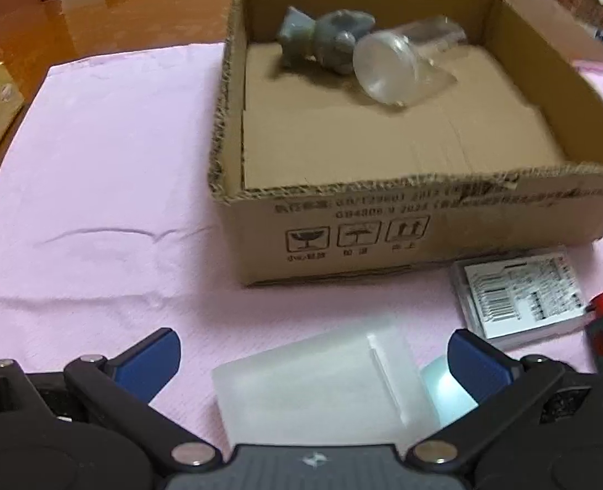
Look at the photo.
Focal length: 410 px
Query: Tell me: point 530,330 or the grey figurine at 319,41, which is nearer the camera? Return JSON.
Result: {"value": "point 530,330"}
Query: What's the camera's distance to point 334,323, in millimetres? A rough figure will do. Return JSON.
Result: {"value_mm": 212}
Query: Camera-to-frosted plastic case at 319,389 range, in millimetres? A rough figure will do. Return JSON.
Result: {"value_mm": 155}
Query: how much further back is point 258,54 compared to the cardboard box at 430,217
(Unit: millimetres) A rough figure will do. Return JSON.
Result: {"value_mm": 143}
Query: how far behind point 545,142, depth-wise, is point 423,10, in millimetres? A rough figure will do. Return JSON.
Result: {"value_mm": 56}
Query: What distance separates point 570,118 from the camera, in millimetres? A rough figure will do. Return JSON.
Result: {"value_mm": 249}
Query: Please verify whether the lens is less than 310 mm from point 159,268. Return JSON.
Result: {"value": true}
Query: I want to know how far the cardboard box at 430,217 is from point 334,323. (Unit: millimetres) A rough figure will do. Return JSON.
Result: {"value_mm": 74}
